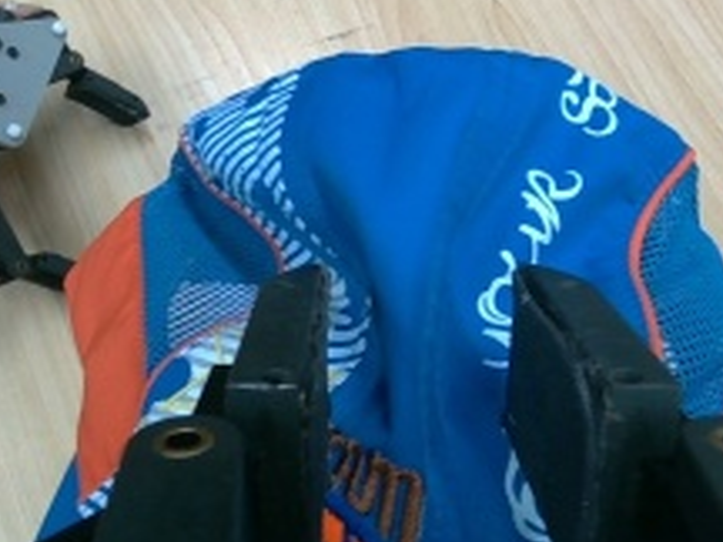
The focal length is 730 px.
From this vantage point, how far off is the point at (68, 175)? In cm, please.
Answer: about 39.7 cm
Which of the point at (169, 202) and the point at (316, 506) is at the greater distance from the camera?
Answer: the point at (169, 202)
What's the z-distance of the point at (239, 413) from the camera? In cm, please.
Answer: about 7.4 cm
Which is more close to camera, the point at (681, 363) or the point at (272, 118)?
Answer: the point at (681, 363)
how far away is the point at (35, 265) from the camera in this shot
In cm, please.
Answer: about 33.8 cm
